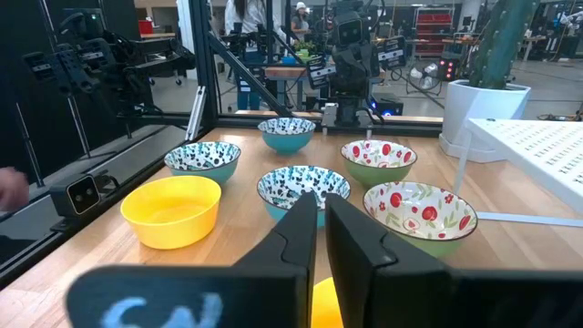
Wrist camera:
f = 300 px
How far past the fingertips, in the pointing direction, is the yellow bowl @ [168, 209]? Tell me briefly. 29 centimeters more.
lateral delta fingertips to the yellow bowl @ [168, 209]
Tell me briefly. Roughly 19 centimeters left for the yellow bowl @ [168, 209].
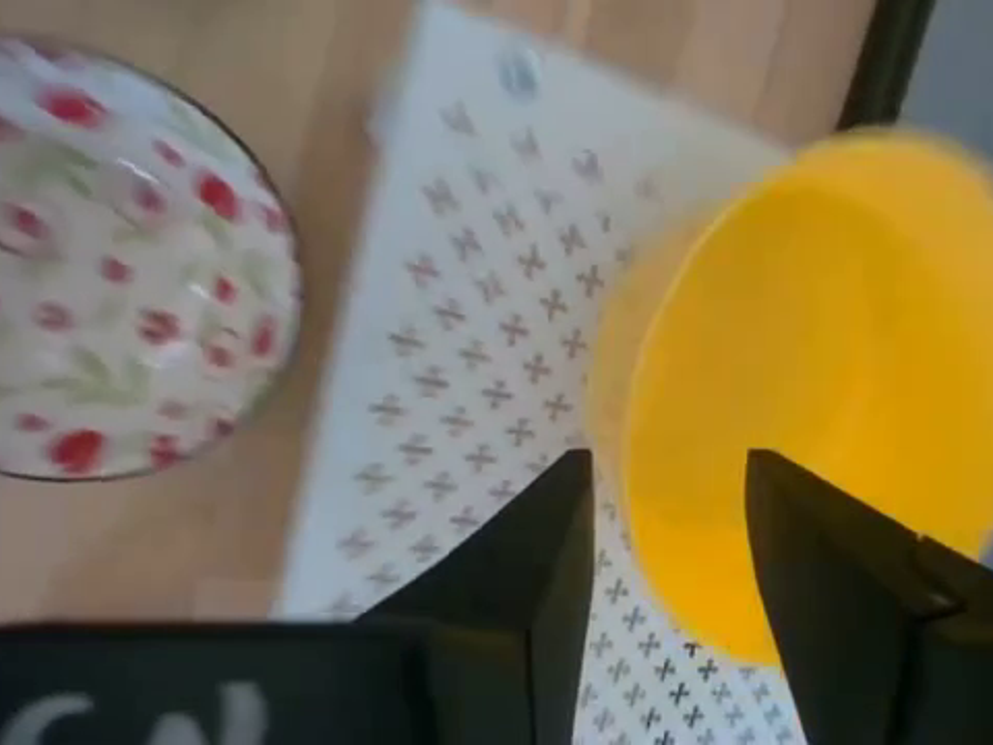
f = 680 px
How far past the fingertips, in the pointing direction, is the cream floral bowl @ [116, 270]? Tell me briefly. 11 centimeters more.
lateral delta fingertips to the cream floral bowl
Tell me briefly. Roughly 16 centimeters left for the cream floral bowl.
